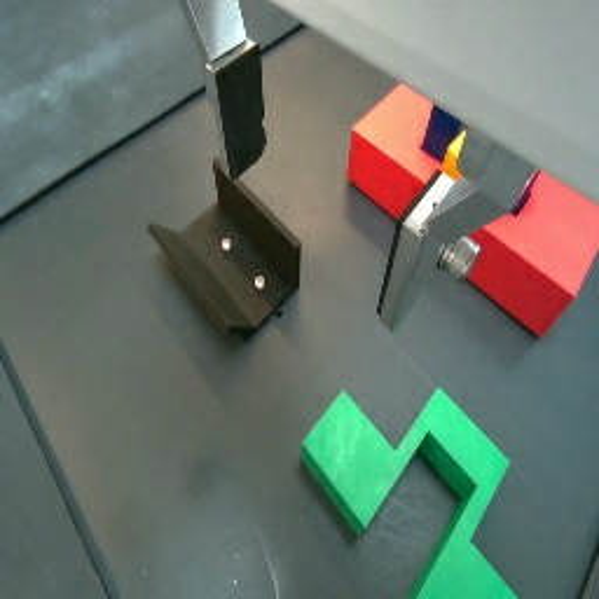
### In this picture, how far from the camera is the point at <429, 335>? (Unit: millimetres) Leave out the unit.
335

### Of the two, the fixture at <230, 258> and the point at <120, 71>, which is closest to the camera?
fixture at <230, 258>

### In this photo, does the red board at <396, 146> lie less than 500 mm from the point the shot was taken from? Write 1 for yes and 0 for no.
1

